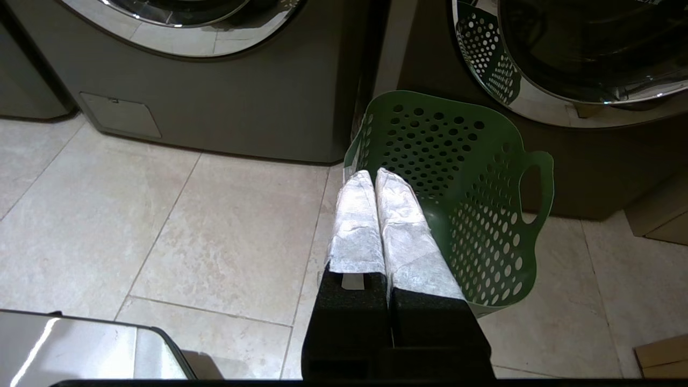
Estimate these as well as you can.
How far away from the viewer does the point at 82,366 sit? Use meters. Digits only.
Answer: 0.407
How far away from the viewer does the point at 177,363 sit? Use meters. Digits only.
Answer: 0.422
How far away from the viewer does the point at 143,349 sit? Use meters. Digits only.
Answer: 0.424
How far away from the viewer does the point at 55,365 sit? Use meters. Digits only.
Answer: 0.405
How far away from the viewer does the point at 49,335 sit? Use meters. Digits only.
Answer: 0.419
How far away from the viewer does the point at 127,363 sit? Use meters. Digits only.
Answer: 0.414
